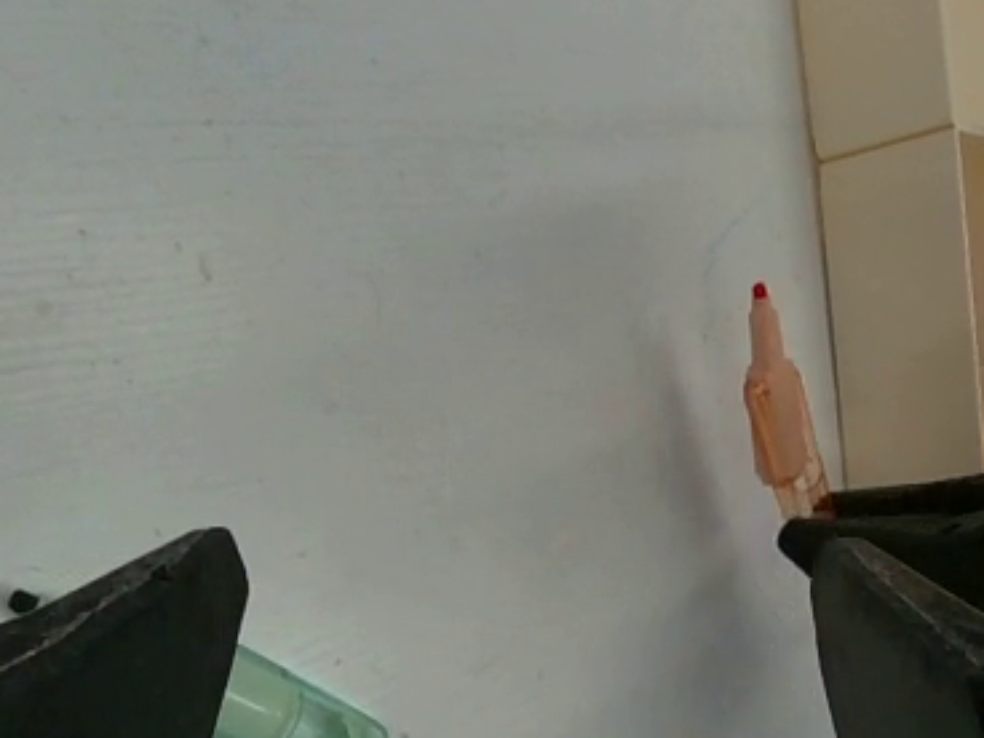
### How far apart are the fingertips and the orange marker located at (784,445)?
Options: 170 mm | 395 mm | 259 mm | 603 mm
259 mm

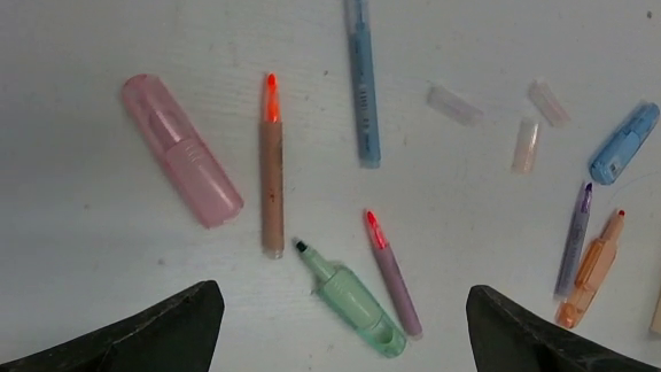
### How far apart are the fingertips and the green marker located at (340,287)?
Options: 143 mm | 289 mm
143 mm

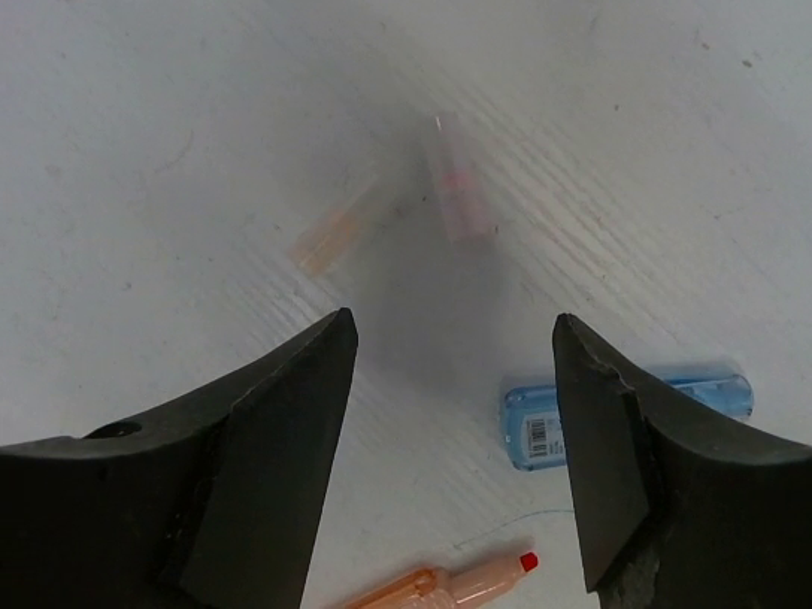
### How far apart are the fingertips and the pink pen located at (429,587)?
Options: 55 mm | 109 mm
109 mm

